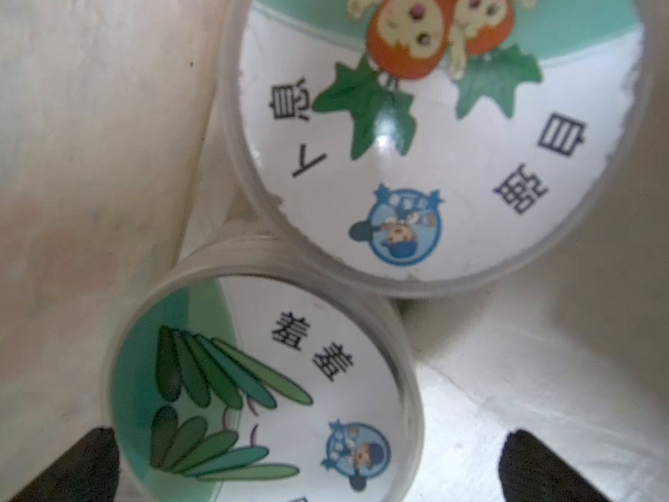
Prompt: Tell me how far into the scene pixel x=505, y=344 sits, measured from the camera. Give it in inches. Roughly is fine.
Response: Looks like 6 in.

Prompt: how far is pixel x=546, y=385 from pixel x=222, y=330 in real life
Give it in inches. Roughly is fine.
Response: It comes to 5 in.

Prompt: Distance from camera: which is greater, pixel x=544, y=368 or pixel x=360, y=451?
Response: pixel x=544, y=368

